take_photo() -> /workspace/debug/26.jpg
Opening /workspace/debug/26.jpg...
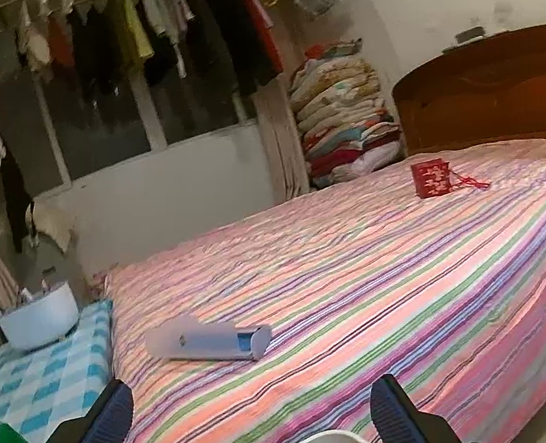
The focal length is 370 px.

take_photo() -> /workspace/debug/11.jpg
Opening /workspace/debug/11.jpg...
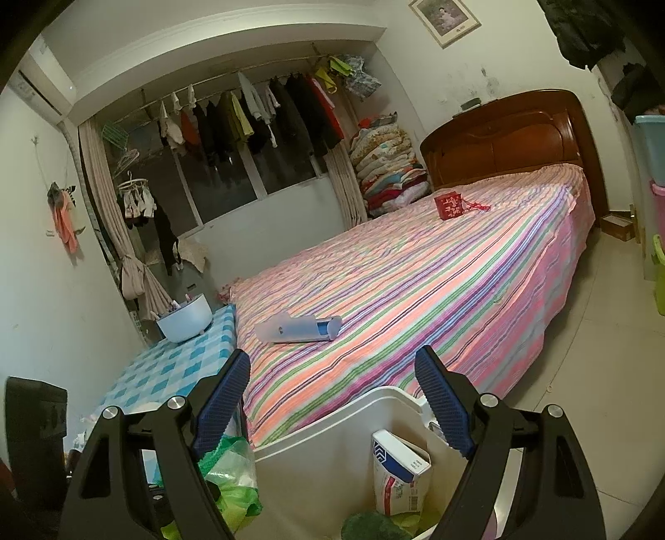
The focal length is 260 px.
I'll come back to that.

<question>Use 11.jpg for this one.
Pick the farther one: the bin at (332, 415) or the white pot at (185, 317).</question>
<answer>white pot</answer>
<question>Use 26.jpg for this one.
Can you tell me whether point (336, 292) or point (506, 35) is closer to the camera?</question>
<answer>point (336, 292)</answer>
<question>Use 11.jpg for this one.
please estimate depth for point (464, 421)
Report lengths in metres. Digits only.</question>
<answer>0.066</answer>
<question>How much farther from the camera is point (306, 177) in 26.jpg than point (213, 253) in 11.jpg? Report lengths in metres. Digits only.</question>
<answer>0.403</answer>
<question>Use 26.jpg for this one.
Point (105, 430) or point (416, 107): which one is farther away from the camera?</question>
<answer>point (416, 107)</answer>
